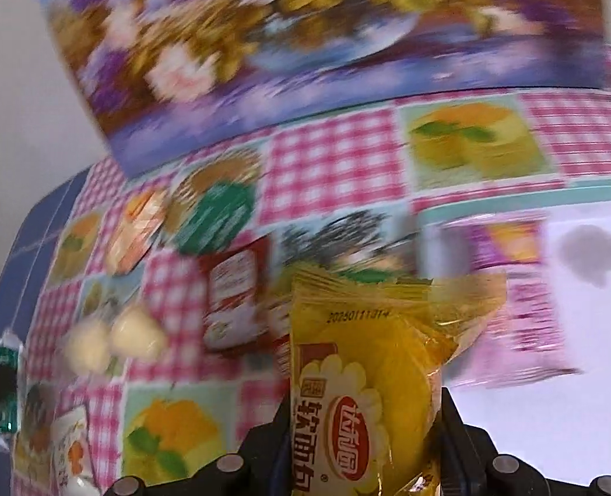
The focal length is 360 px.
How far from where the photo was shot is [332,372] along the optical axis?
8.4 cm

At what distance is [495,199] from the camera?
193 millimetres

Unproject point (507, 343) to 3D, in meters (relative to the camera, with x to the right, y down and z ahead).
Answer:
(0.093, 0.043, 0.143)

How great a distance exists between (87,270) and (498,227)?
427mm

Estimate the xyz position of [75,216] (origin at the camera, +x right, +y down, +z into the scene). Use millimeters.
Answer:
(-365, -62, 481)

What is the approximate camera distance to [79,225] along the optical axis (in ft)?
1.502

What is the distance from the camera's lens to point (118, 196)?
0.444 m

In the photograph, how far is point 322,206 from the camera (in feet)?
0.924

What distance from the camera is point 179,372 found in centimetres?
24.8

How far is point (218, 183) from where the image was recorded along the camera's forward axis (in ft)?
1.015

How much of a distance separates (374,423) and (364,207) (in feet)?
0.674

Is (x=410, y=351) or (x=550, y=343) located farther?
(x=550, y=343)

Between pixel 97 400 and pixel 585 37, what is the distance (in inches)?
22.73

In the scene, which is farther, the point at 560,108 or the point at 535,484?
the point at 560,108

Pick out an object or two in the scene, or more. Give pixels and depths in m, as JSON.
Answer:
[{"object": "yellow bread packet", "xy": [366, 404], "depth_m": 0.077}, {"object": "pink packet", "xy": [523, 311], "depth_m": 0.145}, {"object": "small white packet", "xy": [72, 445], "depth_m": 0.231}]

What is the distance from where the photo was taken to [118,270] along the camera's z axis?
308 millimetres

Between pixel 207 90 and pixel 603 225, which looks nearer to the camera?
pixel 603 225

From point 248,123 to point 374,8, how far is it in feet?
0.584
